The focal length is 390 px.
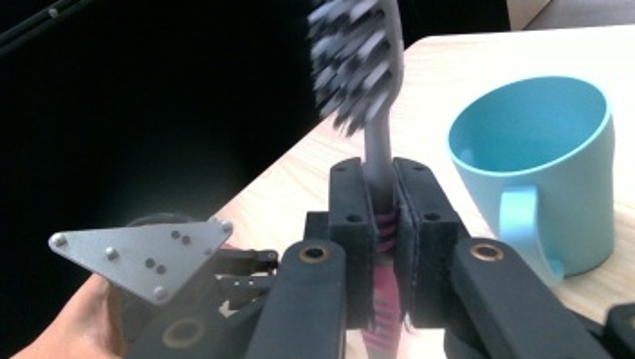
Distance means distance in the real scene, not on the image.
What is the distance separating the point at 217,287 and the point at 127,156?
973 millimetres

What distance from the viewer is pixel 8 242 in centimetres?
104.3

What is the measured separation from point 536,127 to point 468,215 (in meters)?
0.092

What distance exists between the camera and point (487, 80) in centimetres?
44.5

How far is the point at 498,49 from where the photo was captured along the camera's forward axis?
48.3 cm

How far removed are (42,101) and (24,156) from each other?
0.143m

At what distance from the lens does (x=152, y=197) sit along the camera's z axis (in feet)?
3.854

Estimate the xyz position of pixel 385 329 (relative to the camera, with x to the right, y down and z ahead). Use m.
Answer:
(0.019, 0.042, 0.111)

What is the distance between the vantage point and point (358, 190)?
0.092 m

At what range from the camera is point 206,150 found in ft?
3.993

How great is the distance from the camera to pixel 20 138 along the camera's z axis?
1.004m

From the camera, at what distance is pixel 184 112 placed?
1.165m

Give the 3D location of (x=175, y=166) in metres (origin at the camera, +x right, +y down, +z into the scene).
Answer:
(-0.417, -0.038, 1.184)

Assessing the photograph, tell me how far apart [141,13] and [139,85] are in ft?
0.631

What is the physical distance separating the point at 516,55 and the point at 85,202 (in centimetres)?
110.4

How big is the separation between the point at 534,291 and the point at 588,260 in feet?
0.681

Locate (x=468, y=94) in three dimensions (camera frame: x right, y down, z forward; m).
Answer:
(0.176, -0.099, 0.444)

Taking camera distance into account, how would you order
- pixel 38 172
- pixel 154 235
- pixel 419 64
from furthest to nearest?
pixel 38 172
pixel 419 64
pixel 154 235

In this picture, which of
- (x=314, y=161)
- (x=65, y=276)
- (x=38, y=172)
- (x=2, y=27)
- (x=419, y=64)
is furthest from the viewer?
(x=65, y=276)

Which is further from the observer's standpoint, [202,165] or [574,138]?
[202,165]

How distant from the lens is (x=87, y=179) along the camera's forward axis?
1.088m

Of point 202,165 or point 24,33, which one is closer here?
point 24,33
